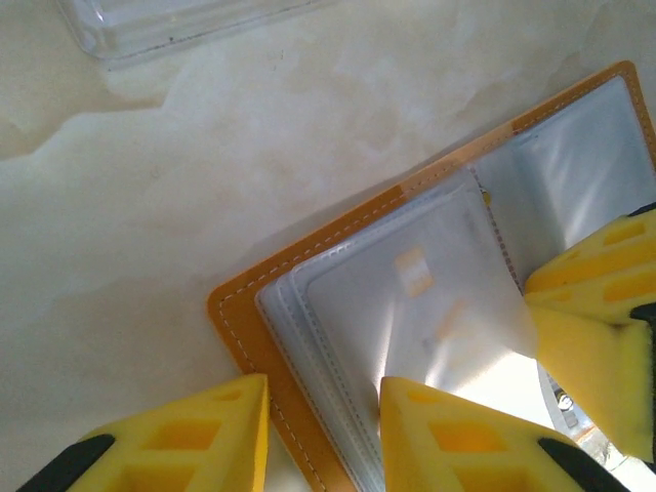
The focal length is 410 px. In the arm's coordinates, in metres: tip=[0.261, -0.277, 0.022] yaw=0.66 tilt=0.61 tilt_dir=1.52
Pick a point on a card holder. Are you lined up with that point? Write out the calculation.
Card holder: at (231, 318)
Spot straight below the gripper: (316, 389)
Gap right in the image: about -0.020 m
Gap up in the image: about 0.018 m
Image right, in the arm's axes = (cos(yaw), sin(yaw)) = (cos(0.66), sin(0.66)) = (0.790, 0.613)
Image up, in the arm's axes = (-sin(yaw), cos(yaw)) = (-0.613, 0.790)
Move = gap right * image right + gap up * image up = -0.020 * (0.790, 0.613) + 0.018 * (-0.613, 0.790) = (-0.027, 0.002) m
Target = tip + move = (0.261, -0.277) + (-0.027, 0.002) = (0.234, -0.275) m
Length of the move = sqrt((-0.027)^2 + 0.002^2) = 0.027 m
Lined up (within 0.02 m)? 0.027 >= 0.02, so no
